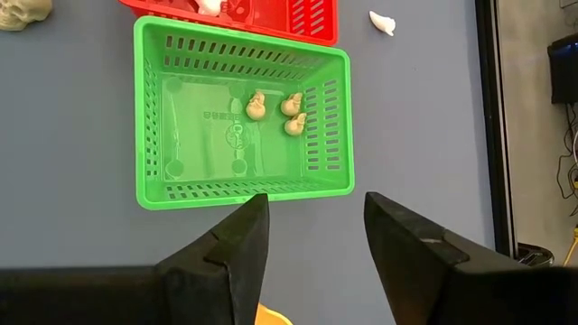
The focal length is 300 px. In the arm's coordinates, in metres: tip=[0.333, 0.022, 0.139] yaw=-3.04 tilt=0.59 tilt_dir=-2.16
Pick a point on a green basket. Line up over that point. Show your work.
Green basket: pixel (215, 157)
Where the gripper would land: (228, 199)
Gap right in the picture ≈ -0.013 m
Gap up in the picture ≈ 0.034 m
Picture right, in the arm's axes = (cos(yaw), sin(yaw)) = (cos(-3.04), sin(-3.04)) = (-0.995, -0.101)
Picture up, in the arm's axes = (-sin(yaw), cos(yaw)) = (0.101, -0.995)
Move = gap right * picture right + gap up * picture up = -0.013 * (-0.995, -0.101) + 0.034 * (0.101, -0.995) = (0.016, -0.033) m
New position = tip + move = (0.333, 0.022) + (0.016, -0.033) = (0.349, -0.011) m
Length of the move = sqrt(0.016^2 + (-0.033)^2) = 0.037 m
Lined up to begin with (within 0.02 m)? 0.037 >= 0.02, so no
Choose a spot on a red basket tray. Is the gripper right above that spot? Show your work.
Red basket tray: pixel (300, 21)
Where the gripper would land: (228, 199)
Gap right in the picture ≈ 0.054 m
Gap up in the picture ≈ 0.156 m
Picture right, in the arm's axes = (cos(yaw), sin(yaw)) = (cos(-3.04), sin(-3.04)) = (-0.995, -0.101)
Picture up, in the arm's axes = (-sin(yaw), cos(yaw)) = (0.101, -0.995)
Move = gap right * picture right + gap up * picture up = 0.054 * (-0.995, -0.101) + 0.156 * (0.101, -0.995) = (-0.038, -0.161) m
New position = tip + move = (0.333, 0.022) + (-0.038, -0.161) = (0.295, -0.139) m
Length of the move = sqrt((-0.038)^2 + (-0.161)^2) = 0.165 m
Lined up (within 0.02 m)? 0.165 >= 0.02, so no
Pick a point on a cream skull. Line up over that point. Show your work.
Cream skull: pixel (14, 18)
Where the gripper would land: (228, 199)
Gap right in the picture ≈ -0.139 m
Gap up in the picture ≈ 0.113 m
Picture right, in the arm's axes = (cos(yaw), sin(yaw)) = (cos(-3.04), sin(-3.04)) = (-0.995, -0.101)
Picture up, in the arm's axes = (-sin(yaw), cos(yaw)) = (0.101, -0.995)
Move = gap right * picture right + gap up * picture up = -0.139 * (-0.995, -0.101) + 0.113 * (0.101, -0.995) = (0.150, -0.098) m
New position = tip + move = (0.333, 0.022) + (0.150, -0.098) = (0.483, -0.076) m
Length of the move = sqrt(0.150^2 + (-0.098)^2) = 0.179 m
Lined up to begin with (within 0.02 m)? 0.179 >= 0.02, so no
